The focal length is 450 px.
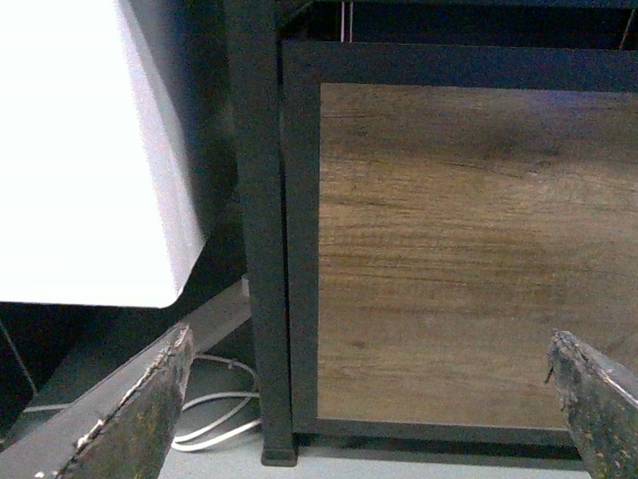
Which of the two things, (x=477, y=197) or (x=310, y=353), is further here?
(x=310, y=353)

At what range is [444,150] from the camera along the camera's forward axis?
35.0cm

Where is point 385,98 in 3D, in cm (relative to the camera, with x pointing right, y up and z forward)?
(4.9, 10.5, 33.3)

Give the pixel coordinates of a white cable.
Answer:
(224,417)

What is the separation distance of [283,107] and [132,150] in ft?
0.37

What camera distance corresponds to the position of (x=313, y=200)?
0.38m

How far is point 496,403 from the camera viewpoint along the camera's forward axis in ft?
1.66

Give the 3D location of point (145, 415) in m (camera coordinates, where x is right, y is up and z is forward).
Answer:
(-0.031, -0.031, 0.079)

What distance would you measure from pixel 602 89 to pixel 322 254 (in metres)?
0.25

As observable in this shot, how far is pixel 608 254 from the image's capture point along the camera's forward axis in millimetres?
388

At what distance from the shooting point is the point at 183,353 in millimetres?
93

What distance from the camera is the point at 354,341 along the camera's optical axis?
467mm

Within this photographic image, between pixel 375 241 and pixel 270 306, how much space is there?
0.416ft

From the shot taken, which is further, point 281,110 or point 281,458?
point 281,458

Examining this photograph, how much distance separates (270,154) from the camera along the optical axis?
0.35 m

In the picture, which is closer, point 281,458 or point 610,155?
point 610,155

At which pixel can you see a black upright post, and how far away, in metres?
(252, 199), 0.376 metres

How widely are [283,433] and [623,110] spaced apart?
50.9 cm

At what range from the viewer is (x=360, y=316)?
0.45 metres

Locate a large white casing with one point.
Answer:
(73, 144)
